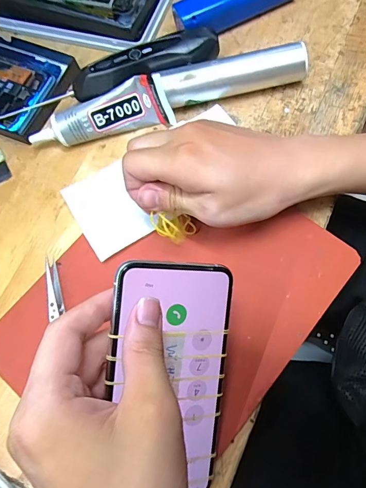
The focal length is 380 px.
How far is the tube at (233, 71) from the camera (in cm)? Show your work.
Opposite edges: (163, 90), (308, 58)
Physical span parallel to the image plane ≈ 14.1 cm
Span in the image = sqrt((308 - 163)^2 + (90 - 58)^2) = 148 px
Depth = focal length * physical span / span in the image = 380 * 14.1 / 148 = 36.2 cm
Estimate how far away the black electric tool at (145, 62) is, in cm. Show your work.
Opposite edges: (72, 87), (217, 38)
Physical span parallel to the image plane ≈ 14.6 cm
Span in the image = sqrt((217 - 72)^2 + (87 - 38)^2) = 153 px
Depth = focal length * physical span / span in the image = 380 * 14.6 / 153 = 36.3 cm
